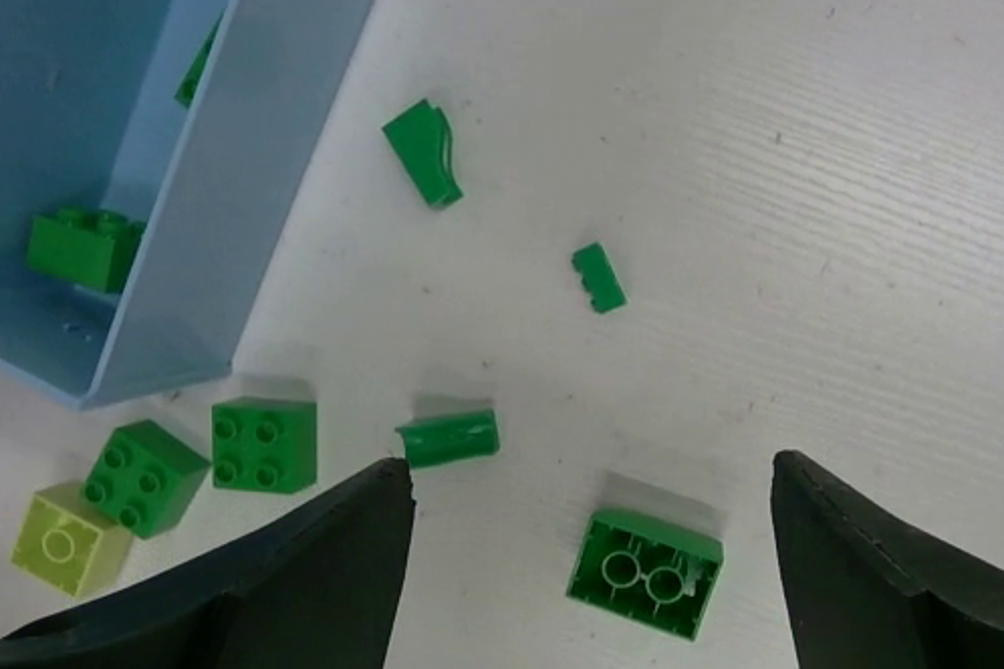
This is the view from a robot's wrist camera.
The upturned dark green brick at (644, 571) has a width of 4.7 cm.
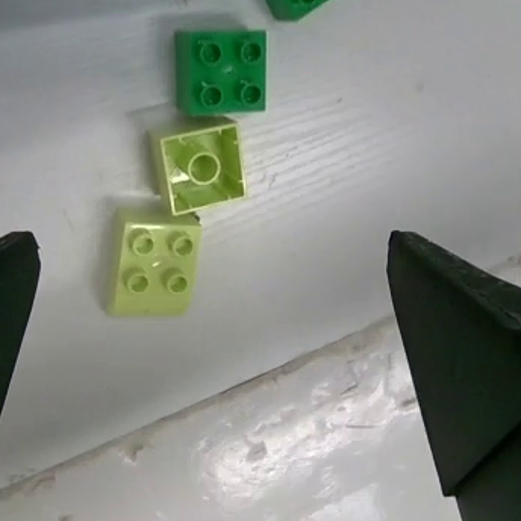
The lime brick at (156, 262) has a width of 3.4 cm.
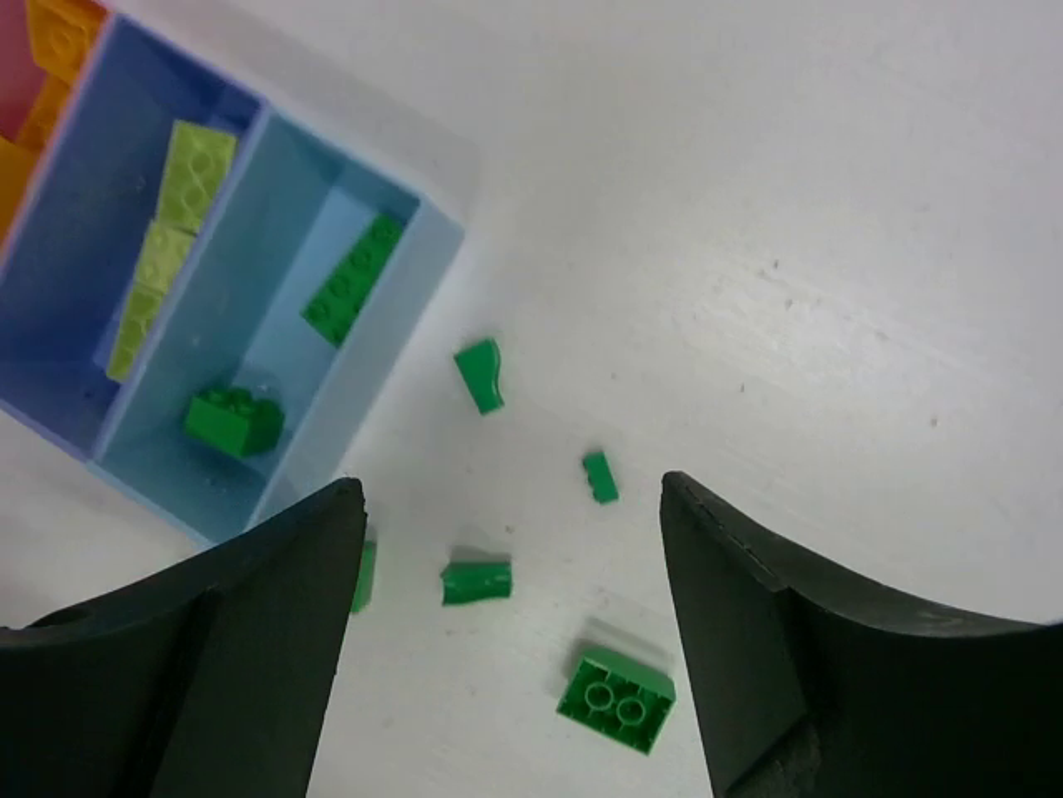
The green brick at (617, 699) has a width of 4.7 cm.
